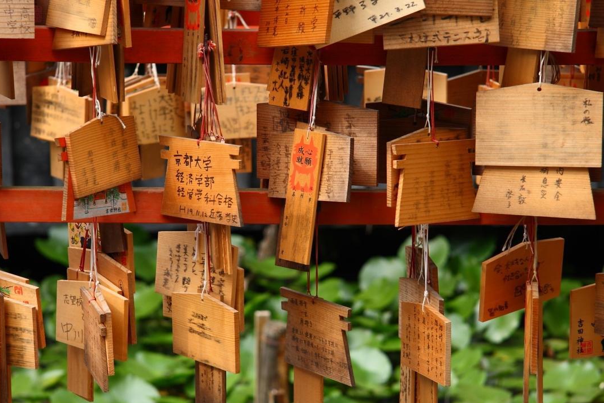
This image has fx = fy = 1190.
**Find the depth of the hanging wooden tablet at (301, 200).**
Around 115.6 centimetres.

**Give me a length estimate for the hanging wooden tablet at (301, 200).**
It's about 13.2 centimetres long.

